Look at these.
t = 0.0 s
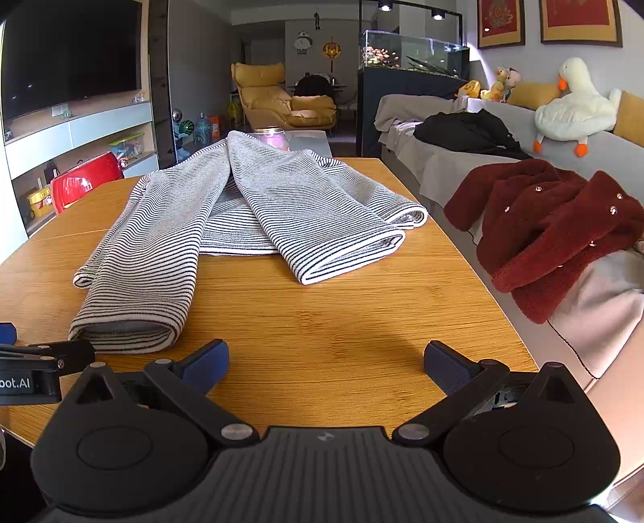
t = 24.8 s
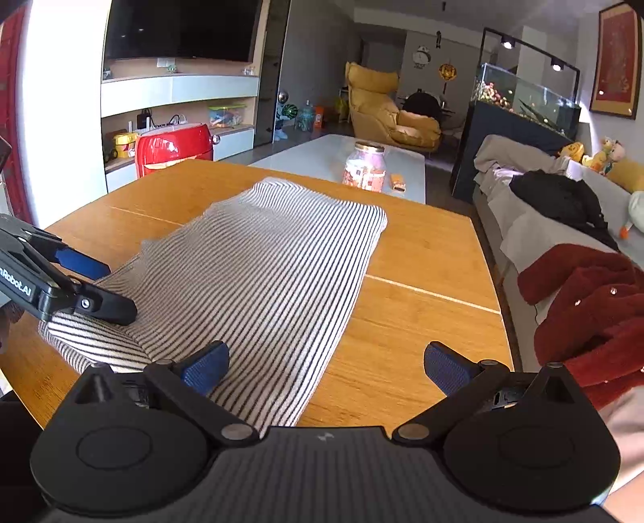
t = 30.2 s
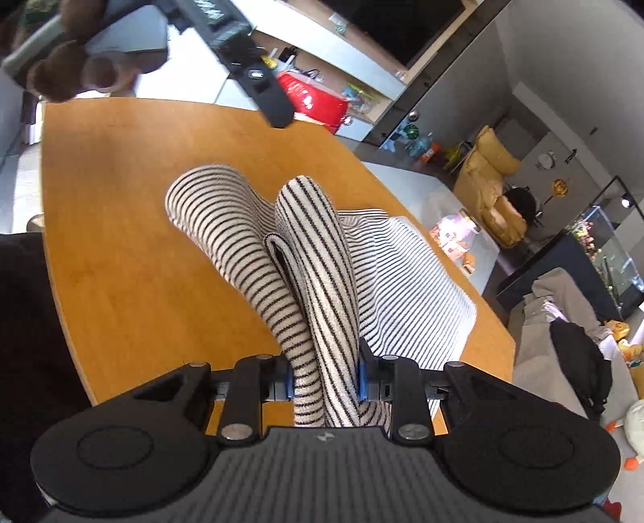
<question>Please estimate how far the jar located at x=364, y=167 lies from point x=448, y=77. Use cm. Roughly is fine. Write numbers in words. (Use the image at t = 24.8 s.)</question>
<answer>five hundred sixty-two centimetres</answer>
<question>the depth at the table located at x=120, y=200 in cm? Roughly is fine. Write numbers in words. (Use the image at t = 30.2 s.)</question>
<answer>nineteen centimetres</answer>
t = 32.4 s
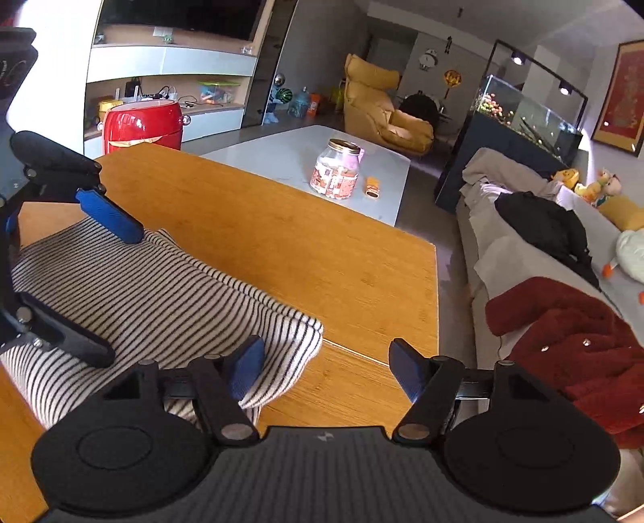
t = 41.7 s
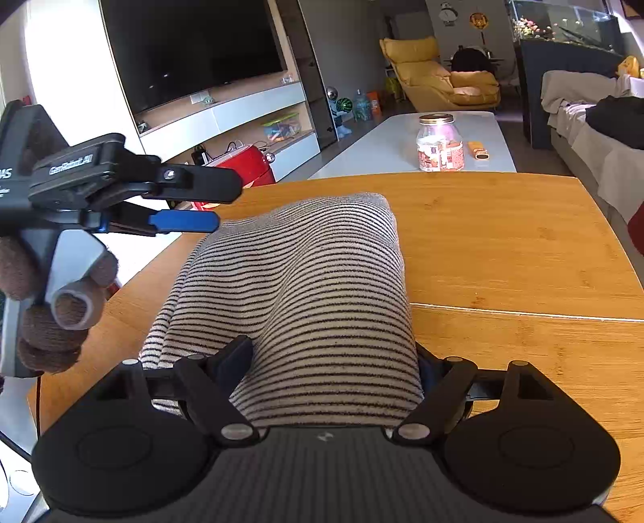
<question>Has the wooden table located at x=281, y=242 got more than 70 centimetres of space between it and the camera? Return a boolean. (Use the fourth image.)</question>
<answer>false</answer>
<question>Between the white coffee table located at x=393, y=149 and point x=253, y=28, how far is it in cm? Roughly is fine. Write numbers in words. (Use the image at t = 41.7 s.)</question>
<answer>two hundred five centimetres</answer>
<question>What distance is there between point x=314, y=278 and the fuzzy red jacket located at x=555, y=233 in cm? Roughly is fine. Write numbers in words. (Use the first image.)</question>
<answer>forty-eight centimetres</answer>
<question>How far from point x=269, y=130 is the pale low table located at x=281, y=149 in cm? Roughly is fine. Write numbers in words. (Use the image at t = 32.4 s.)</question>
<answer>two hundred six centimetres</answer>
